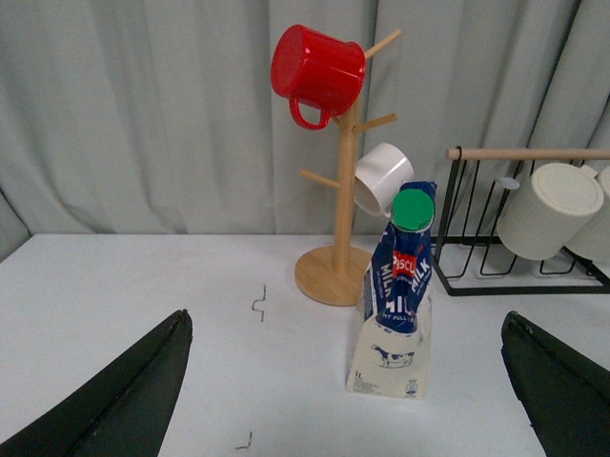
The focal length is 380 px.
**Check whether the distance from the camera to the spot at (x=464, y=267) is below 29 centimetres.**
no

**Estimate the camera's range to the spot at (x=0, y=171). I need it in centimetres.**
around 54.3 centimetres

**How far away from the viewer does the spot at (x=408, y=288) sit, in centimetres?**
around 28.9 centimetres

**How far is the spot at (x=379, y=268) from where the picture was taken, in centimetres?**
around 35.1 centimetres

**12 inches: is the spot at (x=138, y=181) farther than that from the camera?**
yes

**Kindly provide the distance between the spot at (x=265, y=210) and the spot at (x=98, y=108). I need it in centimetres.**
around 26.1 centimetres

